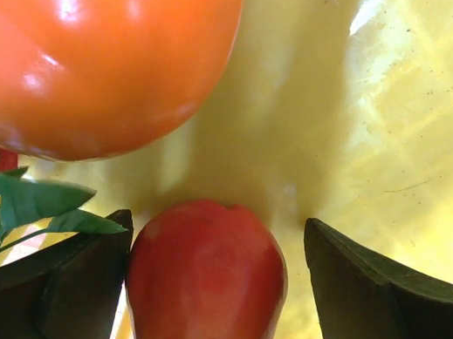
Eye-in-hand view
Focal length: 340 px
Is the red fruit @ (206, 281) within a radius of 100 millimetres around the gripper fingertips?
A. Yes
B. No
A. Yes
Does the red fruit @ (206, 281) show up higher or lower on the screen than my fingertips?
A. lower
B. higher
A. lower
